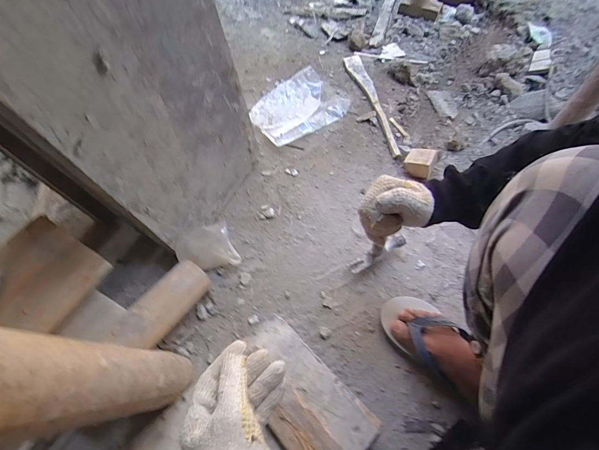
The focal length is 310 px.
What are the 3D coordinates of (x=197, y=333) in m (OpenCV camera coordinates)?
(-0.181, 0.193, 0.545)

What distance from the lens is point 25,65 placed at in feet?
0.919

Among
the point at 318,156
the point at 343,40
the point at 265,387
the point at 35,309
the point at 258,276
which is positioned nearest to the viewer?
the point at 265,387

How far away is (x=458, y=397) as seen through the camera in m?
0.509

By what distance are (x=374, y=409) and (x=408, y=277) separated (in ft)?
0.801

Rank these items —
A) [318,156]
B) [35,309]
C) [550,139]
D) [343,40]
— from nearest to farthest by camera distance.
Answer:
[550,139] < [35,309] < [318,156] < [343,40]

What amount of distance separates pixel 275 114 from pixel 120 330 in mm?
605

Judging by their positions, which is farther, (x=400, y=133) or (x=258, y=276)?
(x=400, y=133)

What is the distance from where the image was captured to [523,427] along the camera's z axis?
0.685 ft

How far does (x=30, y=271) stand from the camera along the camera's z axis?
482mm

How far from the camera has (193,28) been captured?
434 millimetres

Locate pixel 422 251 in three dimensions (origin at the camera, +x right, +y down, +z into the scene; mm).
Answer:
(256, 56, 641)

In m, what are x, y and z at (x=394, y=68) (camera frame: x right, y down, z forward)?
(0.276, -0.454, 0.889)

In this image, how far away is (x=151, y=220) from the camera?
49.0 centimetres

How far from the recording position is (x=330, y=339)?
55.0 centimetres

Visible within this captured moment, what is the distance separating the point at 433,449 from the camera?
1.553ft

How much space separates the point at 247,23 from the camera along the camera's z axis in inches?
39.78

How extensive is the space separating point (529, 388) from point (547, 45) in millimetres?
1097

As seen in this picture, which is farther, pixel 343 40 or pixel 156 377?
pixel 343 40

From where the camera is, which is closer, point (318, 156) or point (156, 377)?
point (156, 377)

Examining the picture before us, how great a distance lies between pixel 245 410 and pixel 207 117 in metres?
0.444

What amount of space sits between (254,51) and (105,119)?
28.09 inches

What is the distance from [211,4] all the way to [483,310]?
548 mm
